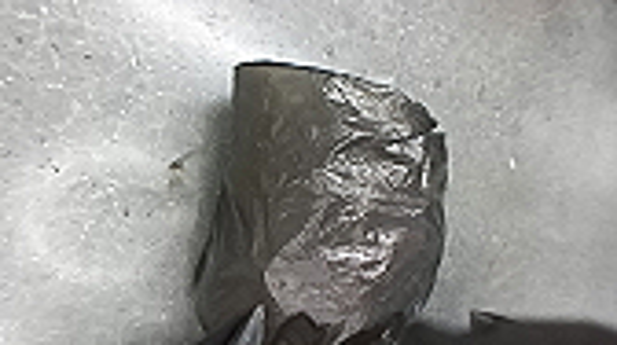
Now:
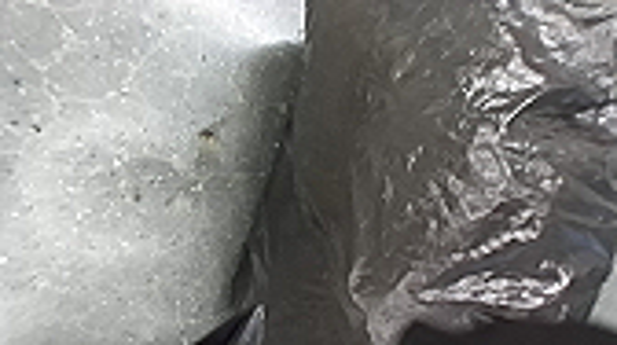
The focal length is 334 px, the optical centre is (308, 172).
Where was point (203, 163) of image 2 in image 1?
[174, 186]
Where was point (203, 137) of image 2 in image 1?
[172, 168]
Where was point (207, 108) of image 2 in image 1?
[174, 148]
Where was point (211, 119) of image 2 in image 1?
[177, 155]
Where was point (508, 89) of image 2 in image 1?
[332, 138]
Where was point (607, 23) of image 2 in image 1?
[395, 95]
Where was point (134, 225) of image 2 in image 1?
[124, 233]
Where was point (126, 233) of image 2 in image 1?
[119, 238]
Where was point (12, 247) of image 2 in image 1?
[41, 251]
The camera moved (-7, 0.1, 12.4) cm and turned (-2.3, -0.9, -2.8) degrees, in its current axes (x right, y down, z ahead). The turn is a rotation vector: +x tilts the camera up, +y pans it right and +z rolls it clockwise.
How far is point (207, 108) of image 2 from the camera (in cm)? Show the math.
Same point in image 1: (174, 148)
Lens distortion: small
With the camera's turn undone = (174, 148) rotated by (2.3, 0.9, 2.8) degrees = (181, 128)
Disparity in x = 181 - 207 = -26 px
Pixels from centre = 181 - 308 = -127 px
Depth = (focal length × move right - pixels from centre × move ahead) / disparity = (334 × (-7) - (-127) × 12.4) / (-26) = (-2338 - (-1574.8)) / (-26) = -763.2 / (-26) = 29.4 cm
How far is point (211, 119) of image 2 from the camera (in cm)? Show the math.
Same point in image 1: (177, 155)
Lens distortion: small
With the camera's turn undone = (177, 155) rotated by (2.3, 0.9, 2.8) degrees = (184, 135)
Disparity in x = 184 - 211 = -27 px
Pixels from centre = 184 - 308 = -124 px
Depth = (focal length × move right - pixels from centre × move ahead) / disparity = (334 × (-7) - (-124) × 12.4) / (-27) = (-2338 - (-1537.6)) / (-27) = -800.4 / (-27) = 29.6 cm
